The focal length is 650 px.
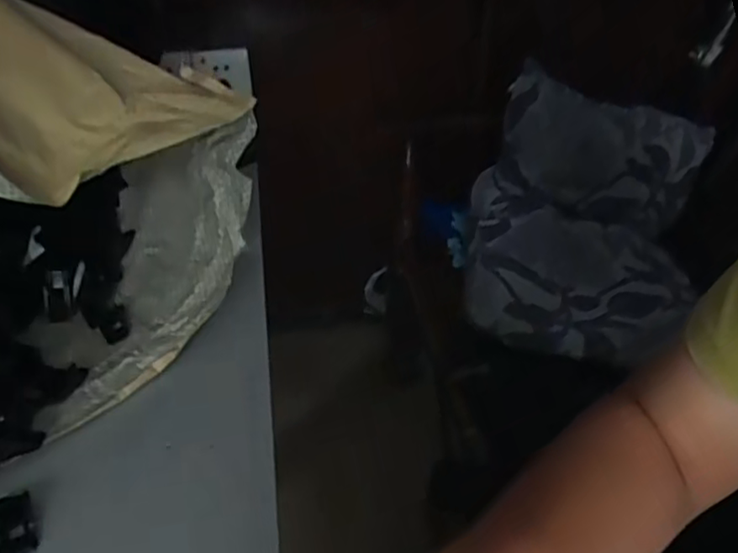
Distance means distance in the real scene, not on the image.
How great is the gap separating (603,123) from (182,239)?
2.353 feet

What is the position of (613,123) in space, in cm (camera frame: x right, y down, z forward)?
(37.3, -23.3, 99.3)

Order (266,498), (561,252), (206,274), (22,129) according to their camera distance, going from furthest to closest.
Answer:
(561,252), (206,274), (22,129), (266,498)

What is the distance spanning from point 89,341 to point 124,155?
0.153 metres

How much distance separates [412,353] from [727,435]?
1.039 meters

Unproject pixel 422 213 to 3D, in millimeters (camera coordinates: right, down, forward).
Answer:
(98, -115, 1193)

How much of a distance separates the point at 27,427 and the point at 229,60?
0.757 metres

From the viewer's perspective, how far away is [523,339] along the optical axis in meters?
0.776

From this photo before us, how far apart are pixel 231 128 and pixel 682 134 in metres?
0.819

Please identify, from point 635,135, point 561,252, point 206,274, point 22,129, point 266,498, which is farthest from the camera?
point 635,135

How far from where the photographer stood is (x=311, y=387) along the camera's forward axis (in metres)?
1.264

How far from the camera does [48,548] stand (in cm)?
33.2

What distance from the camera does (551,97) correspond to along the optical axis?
0.979m

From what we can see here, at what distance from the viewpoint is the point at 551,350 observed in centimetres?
78.2

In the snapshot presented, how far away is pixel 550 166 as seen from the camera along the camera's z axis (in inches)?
38.25

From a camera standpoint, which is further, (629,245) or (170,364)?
(629,245)

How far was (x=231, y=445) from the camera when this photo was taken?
0.400 m

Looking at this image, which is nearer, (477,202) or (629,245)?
(629,245)

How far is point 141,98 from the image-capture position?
0.452 meters

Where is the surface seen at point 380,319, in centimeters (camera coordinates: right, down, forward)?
(2.3, 8.8, 132.2)

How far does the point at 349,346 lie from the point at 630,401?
3.157 feet

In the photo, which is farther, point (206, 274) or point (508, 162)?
point (508, 162)

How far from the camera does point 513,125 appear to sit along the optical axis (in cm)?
98.1
